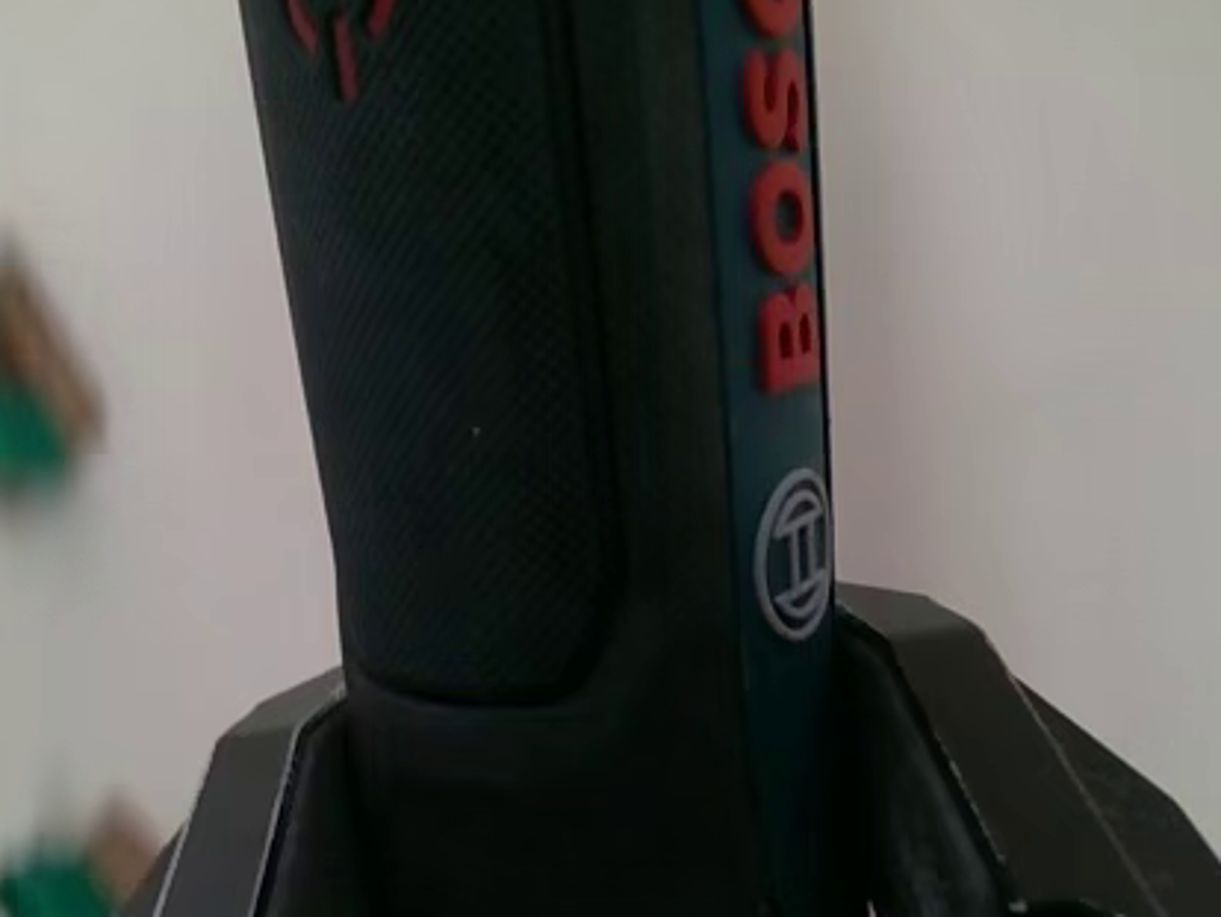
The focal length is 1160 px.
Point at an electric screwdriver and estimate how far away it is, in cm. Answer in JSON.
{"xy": [535, 95], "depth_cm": 6.1}
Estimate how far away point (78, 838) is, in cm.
16.7
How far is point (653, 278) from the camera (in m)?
0.064
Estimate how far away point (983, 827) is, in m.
0.062
